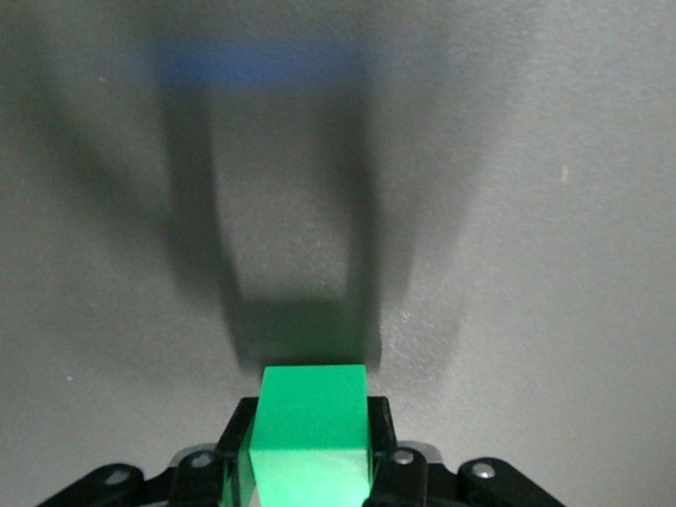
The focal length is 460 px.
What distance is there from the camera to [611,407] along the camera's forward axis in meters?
0.17

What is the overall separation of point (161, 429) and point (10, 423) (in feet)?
0.19

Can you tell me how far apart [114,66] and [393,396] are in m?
0.13

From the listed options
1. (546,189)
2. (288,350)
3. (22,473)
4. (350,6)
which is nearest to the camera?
(350,6)

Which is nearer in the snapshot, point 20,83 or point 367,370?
point 20,83

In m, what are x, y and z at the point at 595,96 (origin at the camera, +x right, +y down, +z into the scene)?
(0.063, -0.038, 0.113)

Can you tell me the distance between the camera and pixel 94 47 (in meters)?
0.11

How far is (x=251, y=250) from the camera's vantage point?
13.7 cm

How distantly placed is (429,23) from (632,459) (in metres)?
0.19

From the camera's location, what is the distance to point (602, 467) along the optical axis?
0.609ft

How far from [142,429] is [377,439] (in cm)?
10.2

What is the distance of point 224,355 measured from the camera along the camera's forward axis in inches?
6.23

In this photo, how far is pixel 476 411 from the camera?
17.0 cm

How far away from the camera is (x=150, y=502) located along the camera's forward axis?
0.356 ft

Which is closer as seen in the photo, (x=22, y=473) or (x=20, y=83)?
(x=20, y=83)

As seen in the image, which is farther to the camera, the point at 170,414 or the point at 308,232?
the point at 170,414

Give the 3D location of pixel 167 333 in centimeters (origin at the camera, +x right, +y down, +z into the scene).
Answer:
(-5.7, 2.7, 15.3)

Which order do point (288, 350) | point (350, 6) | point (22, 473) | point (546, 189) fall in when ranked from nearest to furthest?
point (350, 6) → point (546, 189) → point (288, 350) → point (22, 473)

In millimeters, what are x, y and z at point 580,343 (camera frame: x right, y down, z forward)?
(81, 30, 152)

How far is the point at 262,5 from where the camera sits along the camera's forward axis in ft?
0.34

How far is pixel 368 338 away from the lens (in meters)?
0.15

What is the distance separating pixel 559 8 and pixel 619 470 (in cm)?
18.1

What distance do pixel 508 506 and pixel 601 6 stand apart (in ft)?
0.36
